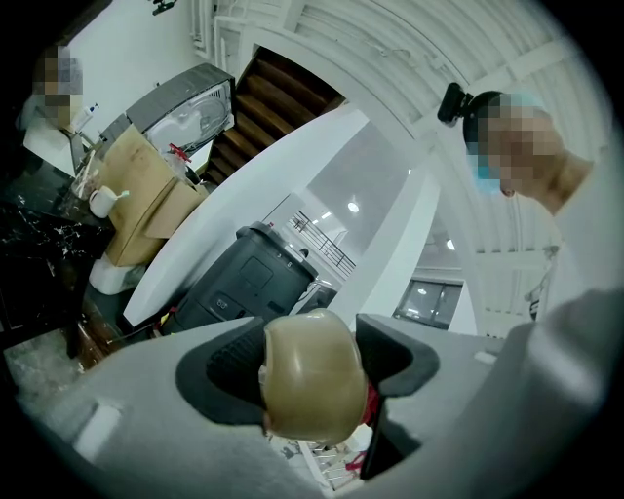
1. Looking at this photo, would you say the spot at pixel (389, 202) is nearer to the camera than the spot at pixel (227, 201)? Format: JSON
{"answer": false}
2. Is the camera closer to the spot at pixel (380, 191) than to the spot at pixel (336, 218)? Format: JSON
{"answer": true}
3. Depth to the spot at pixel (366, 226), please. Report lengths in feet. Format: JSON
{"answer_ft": 18.4}
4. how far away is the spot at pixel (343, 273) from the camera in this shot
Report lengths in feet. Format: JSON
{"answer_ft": 18.9}
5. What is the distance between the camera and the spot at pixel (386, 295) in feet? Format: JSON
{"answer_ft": 2.1}
